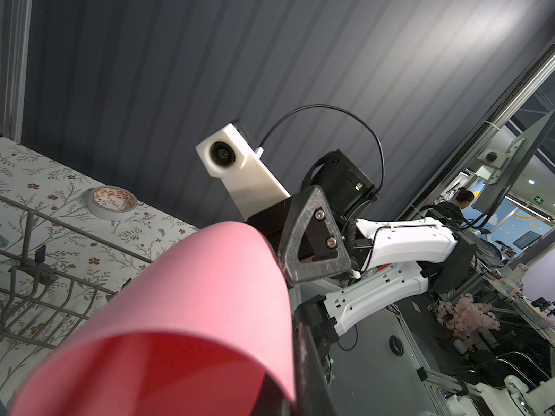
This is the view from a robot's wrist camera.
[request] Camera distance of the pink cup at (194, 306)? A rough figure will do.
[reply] 6 cm
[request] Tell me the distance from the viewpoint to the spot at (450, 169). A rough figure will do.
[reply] 61 cm
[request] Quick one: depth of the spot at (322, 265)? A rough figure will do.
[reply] 15 cm
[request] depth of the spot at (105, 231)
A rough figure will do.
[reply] 52 cm
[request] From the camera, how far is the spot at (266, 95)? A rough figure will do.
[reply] 56 cm
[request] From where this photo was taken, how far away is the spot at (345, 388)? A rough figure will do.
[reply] 52 cm
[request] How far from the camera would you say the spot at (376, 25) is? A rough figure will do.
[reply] 49 cm
